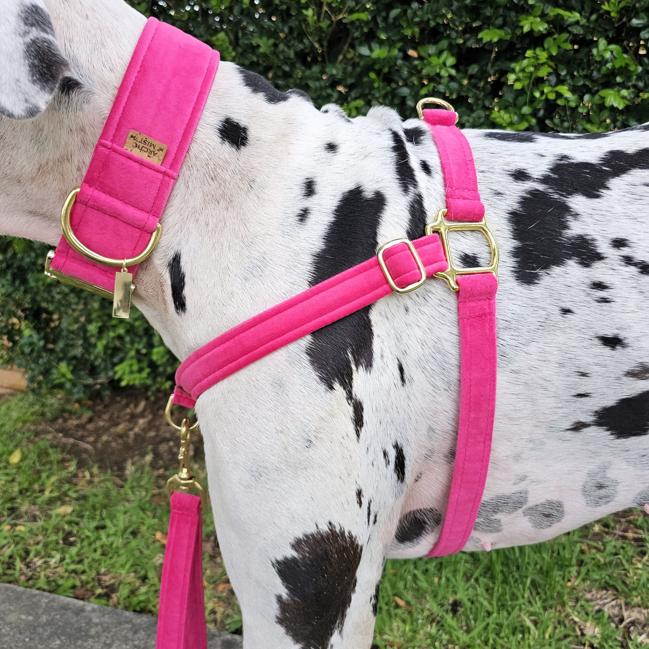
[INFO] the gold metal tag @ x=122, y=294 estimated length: 4.4 cm
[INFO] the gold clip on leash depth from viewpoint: 85.8 cm
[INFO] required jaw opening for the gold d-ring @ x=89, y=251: 8.1 cm
